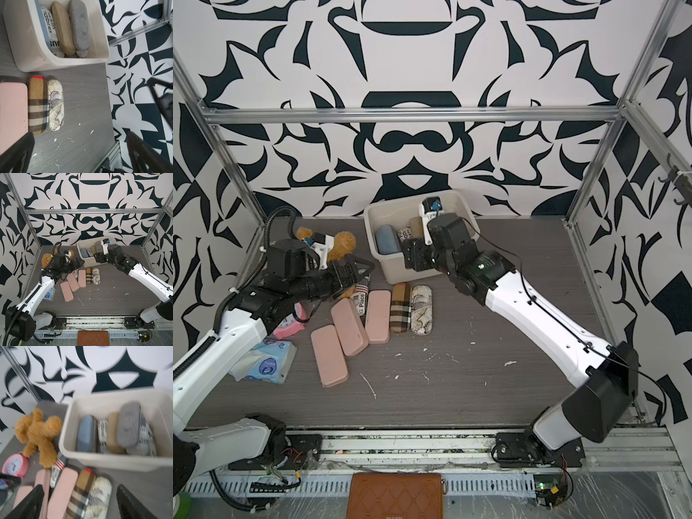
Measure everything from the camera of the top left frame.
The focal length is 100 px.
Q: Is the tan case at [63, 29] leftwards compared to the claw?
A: yes
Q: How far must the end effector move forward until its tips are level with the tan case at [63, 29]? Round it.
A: 0.25m
